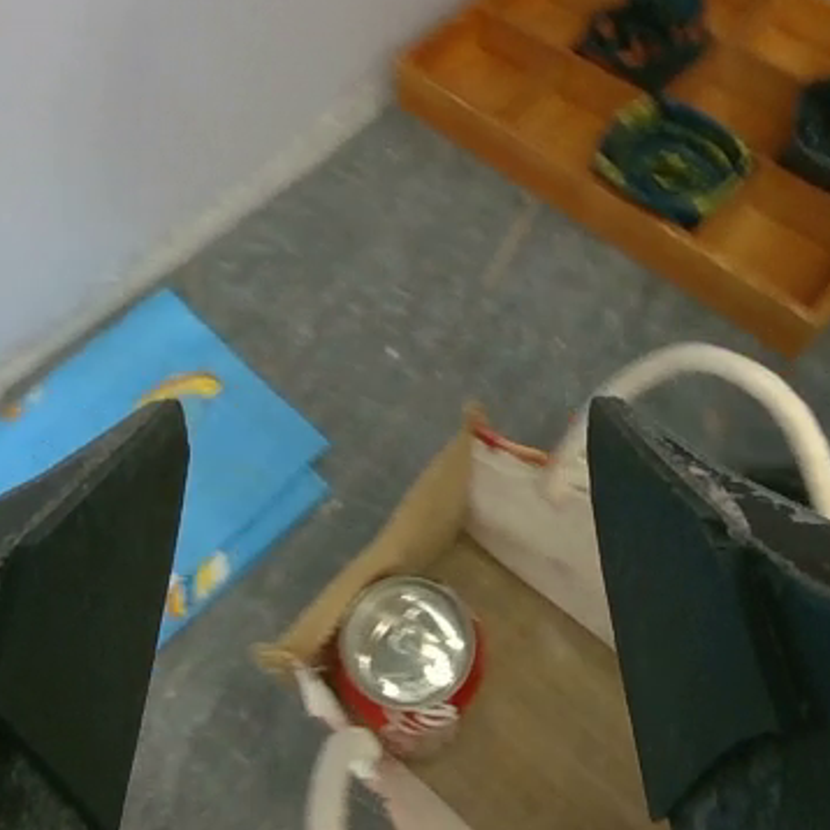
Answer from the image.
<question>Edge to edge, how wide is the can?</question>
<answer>2.3 inches</answer>
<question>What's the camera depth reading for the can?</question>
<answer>14.8 inches</answer>
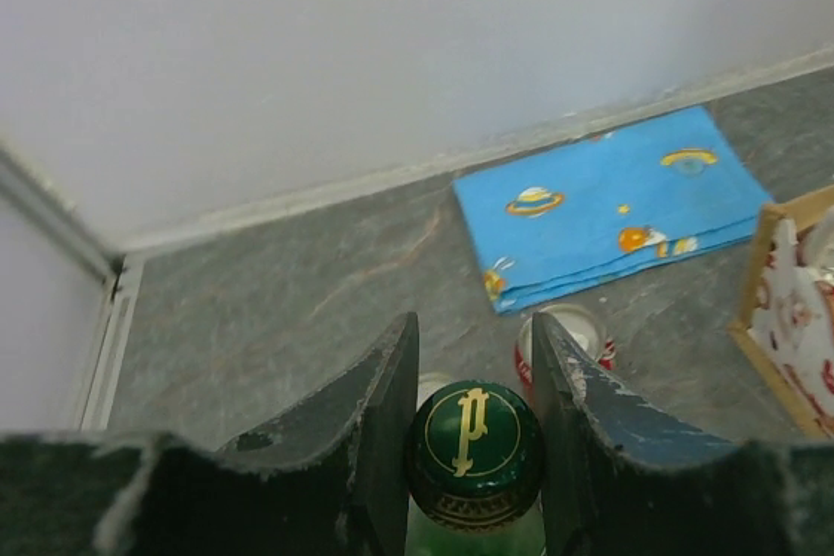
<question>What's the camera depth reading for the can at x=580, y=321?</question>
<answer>14.9 inches</answer>
